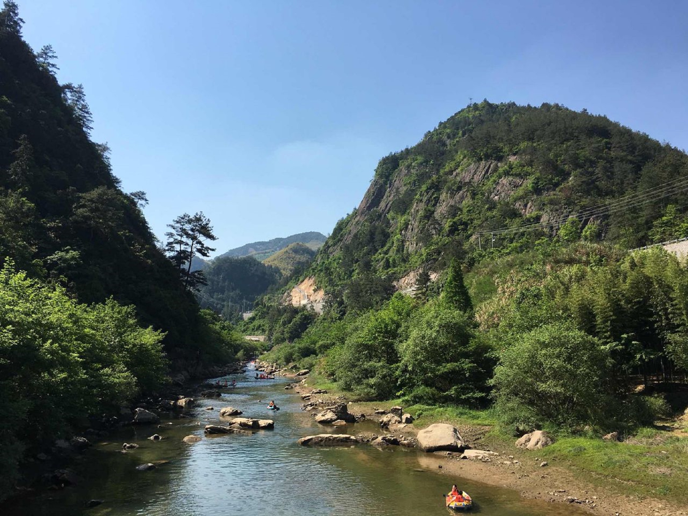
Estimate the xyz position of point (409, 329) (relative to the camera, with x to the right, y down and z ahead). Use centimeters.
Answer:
(710, 783, 4594)

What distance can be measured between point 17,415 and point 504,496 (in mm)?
21998

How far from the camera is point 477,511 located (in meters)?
18.6

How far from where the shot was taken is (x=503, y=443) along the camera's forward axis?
2725cm

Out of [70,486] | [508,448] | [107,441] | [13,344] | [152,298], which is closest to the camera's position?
[13,344]

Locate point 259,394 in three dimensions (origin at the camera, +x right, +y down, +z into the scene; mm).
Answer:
(-11689, 18890, 58188)

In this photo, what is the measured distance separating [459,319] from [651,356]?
1441 centimetres

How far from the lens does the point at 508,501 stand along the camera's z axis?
1959 centimetres

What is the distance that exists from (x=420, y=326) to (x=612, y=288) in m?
16.8

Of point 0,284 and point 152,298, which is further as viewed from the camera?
point 152,298

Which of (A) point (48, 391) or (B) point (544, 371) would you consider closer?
(A) point (48, 391)

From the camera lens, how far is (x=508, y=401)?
2917cm

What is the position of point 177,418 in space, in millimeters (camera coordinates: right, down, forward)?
(-15883, 15307, 40156)

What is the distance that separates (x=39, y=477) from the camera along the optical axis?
73.2ft

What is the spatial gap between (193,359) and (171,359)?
28.6 feet

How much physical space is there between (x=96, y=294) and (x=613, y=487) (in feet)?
192

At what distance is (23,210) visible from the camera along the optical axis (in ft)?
174

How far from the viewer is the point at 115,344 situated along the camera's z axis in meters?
39.3

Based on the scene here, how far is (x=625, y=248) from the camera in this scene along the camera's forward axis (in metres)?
74.5

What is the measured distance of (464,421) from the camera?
32688 mm

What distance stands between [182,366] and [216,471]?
54.2 meters

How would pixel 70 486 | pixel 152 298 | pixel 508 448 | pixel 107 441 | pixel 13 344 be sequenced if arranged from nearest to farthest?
pixel 13 344, pixel 70 486, pixel 508 448, pixel 107 441, pixel 152 298

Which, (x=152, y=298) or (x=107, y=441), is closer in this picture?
(x=107, y=441)
